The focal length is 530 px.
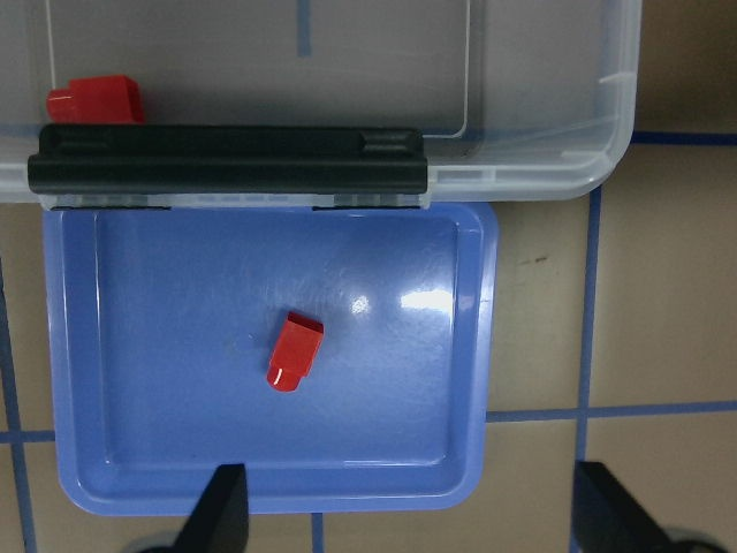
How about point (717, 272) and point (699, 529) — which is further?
point (699, 529)

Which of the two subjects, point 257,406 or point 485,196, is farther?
point 257,406

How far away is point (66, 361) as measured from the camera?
0.40 m

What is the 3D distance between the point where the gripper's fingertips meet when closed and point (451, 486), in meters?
0.31

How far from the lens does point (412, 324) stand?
443mm

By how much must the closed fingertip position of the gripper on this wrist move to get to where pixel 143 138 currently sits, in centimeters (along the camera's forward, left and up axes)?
(8.3, 11.7, 12.1)

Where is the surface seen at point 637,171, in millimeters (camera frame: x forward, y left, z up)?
(441, -219, 87)

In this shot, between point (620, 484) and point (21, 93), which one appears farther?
point (21, 93)

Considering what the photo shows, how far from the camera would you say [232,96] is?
0.40 m

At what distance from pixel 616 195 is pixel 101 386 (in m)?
0.45

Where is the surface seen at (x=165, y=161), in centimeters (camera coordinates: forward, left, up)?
(24.0, 9.4, 5.1)

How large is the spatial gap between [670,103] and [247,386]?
0.42 metres

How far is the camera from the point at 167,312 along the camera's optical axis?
0.42 m

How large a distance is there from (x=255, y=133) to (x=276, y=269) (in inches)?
7.38

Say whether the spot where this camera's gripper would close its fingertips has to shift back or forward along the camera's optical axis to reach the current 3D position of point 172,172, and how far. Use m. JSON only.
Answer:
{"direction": "forward", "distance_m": 0.079}

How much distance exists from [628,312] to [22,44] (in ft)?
1.70

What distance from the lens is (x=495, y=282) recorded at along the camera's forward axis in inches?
16.65

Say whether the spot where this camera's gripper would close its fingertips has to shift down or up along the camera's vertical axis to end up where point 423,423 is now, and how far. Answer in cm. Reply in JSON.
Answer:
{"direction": "down", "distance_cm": 6.8}

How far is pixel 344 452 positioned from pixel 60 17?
397mm

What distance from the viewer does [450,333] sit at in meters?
0.45

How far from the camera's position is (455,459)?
1.488 ft

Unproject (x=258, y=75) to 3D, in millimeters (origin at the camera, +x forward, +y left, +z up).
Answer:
(398, 86, 150)

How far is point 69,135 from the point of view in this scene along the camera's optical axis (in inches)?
9.51

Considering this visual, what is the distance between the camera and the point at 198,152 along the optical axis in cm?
24.5

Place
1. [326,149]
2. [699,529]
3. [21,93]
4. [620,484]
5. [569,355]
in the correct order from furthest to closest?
[699,529], [569,355], [21,93], [326,149], [620,484]

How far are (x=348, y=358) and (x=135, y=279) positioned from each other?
0.18m

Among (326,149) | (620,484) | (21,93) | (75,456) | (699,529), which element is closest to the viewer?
(620,484)
